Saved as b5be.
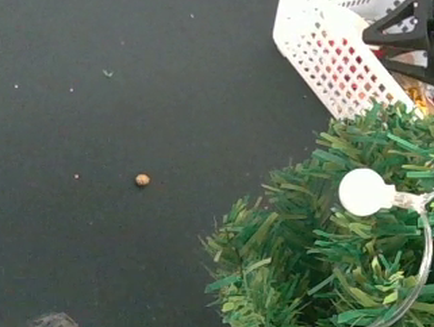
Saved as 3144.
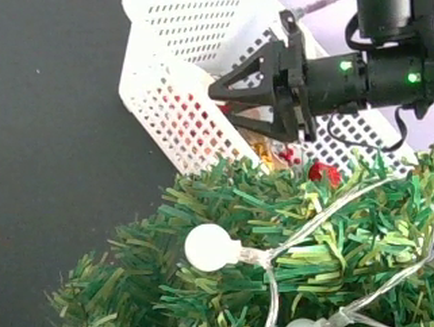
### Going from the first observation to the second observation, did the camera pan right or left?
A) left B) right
B

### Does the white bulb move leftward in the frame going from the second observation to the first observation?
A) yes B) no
B

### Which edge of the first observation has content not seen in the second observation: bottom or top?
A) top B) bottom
B

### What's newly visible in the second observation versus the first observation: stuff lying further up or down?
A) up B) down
A

